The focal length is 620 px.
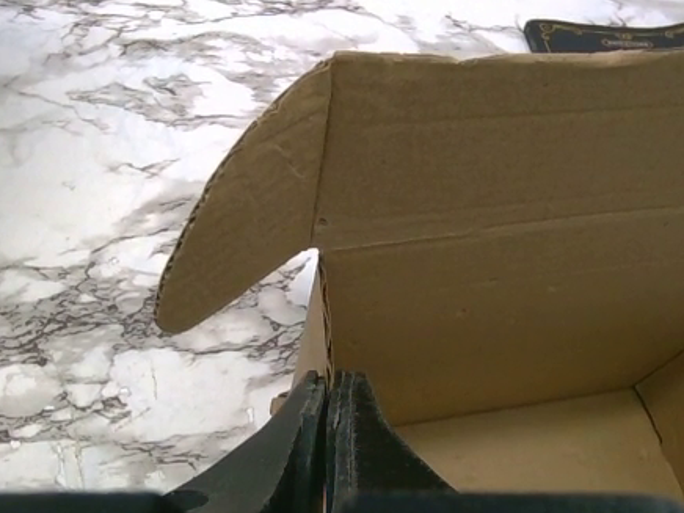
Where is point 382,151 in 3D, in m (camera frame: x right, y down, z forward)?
(0.008, -0.020, 0.118)

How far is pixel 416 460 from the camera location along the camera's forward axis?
88 millimetres

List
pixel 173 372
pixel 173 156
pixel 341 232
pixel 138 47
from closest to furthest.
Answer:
pixel 341 232
pixel 173 372
pixel 173 156
pixel 138 47

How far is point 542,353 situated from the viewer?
0.727ft

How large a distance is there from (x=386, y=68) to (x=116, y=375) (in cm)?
19.9

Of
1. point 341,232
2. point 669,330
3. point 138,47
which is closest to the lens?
point 341,232

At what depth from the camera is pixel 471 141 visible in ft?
0.395

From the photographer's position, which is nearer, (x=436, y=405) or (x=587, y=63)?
(x=587, y=63)

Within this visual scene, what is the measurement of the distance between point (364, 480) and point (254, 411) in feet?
0.599

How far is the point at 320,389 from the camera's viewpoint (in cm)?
12.6

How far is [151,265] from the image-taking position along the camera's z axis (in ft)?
0.947

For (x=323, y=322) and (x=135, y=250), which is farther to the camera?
(x=135, y=250)

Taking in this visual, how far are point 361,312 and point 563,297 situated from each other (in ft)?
0.213

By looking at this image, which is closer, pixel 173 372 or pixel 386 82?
pixel 386 82

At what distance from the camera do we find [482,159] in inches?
4.92

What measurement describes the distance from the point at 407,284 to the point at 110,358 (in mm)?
155

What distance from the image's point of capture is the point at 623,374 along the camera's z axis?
0.850 feet

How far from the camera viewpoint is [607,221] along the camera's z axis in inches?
6.09

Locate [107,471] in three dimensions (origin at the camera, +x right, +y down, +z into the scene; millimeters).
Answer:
(-90, 82, 232)

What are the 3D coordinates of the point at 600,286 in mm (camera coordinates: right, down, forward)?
(79, 9, 184)

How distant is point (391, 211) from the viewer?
0.134 meters

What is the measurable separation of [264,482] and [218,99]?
0.310m
